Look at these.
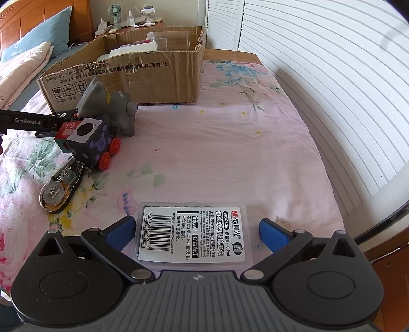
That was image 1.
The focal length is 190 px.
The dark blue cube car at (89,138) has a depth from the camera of 14.4cm.
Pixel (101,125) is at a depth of 15.6cm.
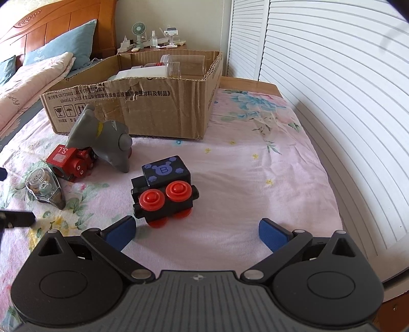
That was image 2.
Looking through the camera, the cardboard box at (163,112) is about 20.0cm away.
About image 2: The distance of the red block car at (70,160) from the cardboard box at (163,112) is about 11.6cm.
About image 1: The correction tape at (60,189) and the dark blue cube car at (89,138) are 6.5cm apart.
